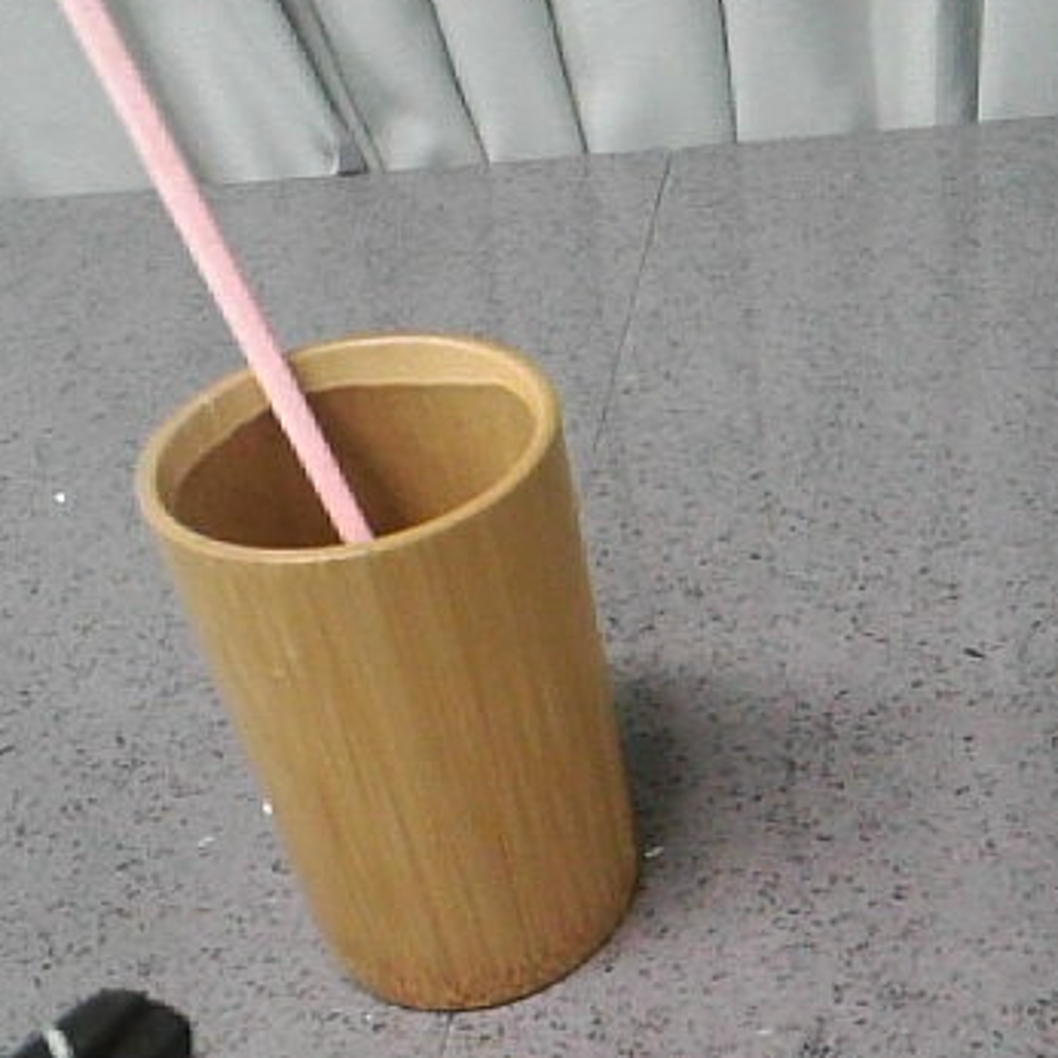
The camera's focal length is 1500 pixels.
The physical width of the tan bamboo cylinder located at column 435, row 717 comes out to 7.4 centimeters.
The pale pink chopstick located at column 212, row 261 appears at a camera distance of 30.3 centimeters.
